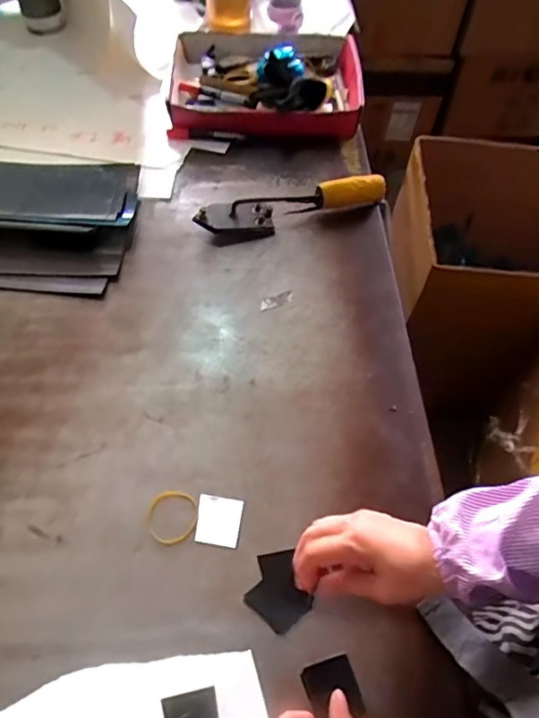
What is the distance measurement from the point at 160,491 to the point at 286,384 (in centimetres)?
18.0

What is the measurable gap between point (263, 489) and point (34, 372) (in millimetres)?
292

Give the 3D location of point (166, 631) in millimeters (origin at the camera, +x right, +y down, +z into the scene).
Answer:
(-91, 239, 445)

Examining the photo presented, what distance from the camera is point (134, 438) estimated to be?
1.776ft

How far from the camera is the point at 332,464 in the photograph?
529 mm

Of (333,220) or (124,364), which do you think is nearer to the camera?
(124,364)

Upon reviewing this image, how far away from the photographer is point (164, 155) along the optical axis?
783 millimetres

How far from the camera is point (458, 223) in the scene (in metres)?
1.41

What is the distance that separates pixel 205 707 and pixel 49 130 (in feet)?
2.61

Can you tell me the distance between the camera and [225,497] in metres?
0.51

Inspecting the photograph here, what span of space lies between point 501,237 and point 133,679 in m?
1.40

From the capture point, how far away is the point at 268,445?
53.5 centimetres

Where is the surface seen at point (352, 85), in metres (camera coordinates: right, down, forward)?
(0.138, -0.456, 0.844)

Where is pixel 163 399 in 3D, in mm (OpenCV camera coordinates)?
(-118, 45, 564)

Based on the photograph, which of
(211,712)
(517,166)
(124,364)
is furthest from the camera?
(517,166)

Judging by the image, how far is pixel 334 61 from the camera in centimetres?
87.5

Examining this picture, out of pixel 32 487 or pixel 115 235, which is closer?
pixel 32 487

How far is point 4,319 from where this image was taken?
2.020 ft

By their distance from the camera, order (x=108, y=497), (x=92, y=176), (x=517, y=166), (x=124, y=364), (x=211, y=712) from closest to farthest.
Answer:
(x=211, y=712) < (x=108, y=497) < (x=124, y=364) < (x=92, y=176) < (x=517, y=166)

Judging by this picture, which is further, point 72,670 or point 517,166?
point 517,166

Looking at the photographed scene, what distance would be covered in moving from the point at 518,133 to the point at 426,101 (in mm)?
478

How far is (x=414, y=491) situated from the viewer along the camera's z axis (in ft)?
1.70

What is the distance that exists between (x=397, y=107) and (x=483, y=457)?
1341 millimetres
